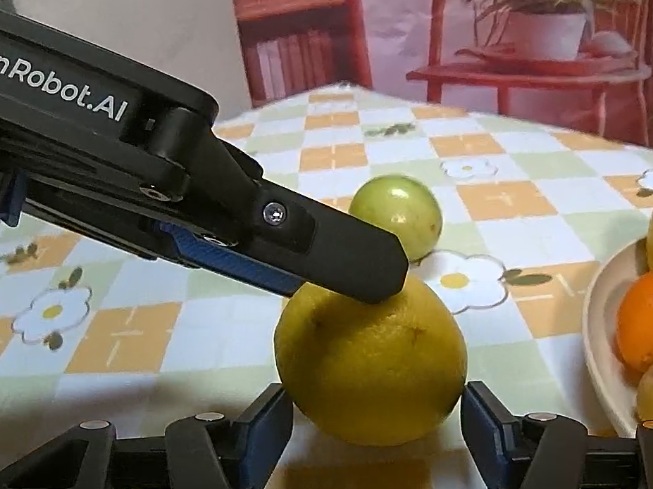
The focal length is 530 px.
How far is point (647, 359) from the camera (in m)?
0.171
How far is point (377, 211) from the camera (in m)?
0.255
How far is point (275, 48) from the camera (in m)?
0.806
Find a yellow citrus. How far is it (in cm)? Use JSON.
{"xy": [375, 375], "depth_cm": 12.4}
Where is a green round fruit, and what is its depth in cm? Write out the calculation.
Pixel: (399, 204)
Edges: (366, 183), (438, 239)
Apparent span = √((438 − 366)² + (239 − 183)²) = 91 px
Actual span ≈ 4.6 cm
Depth = focal length × actual span ÷ apparent span = 530 × 4.6 ÷ 91 = 26.8 cm
